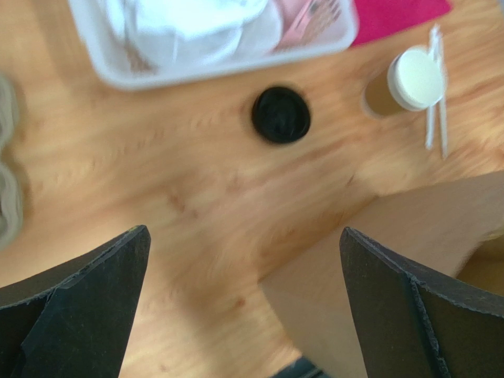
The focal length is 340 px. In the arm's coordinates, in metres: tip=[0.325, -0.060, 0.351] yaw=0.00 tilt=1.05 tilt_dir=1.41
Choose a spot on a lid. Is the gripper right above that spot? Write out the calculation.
Lid: at (280, 113)
Spot straight below the gripper: (182, 242)
Offset right in the picture ≈ 0.136 m
Offset up in the picture ≈ 0.193 m
Picture right, in the arm's axes = (cos(yaw), sin(yaw)) = (cos(0.00), sin(0.00)) = (1.000, 0.000)
Picture up, in the arm's axes = (-sin(yaw), cos(yaw)) = (0.000, 1.000)
Move = offset right × picture right + offset up × picture up = 0.136 × (1.000, 0.000) + 0.193 × (0.000, 1.000) = (0.136, 0.193) m
Target = tip + move = (0.325, -0.060) + (0.136, 0.193) = (0.461, 0.133) m
Length of the move = √(0.136² + 0.193²) = 0.236 m
Lined up (within 0.02 m)? 0.236 ≥ 0.02, so no
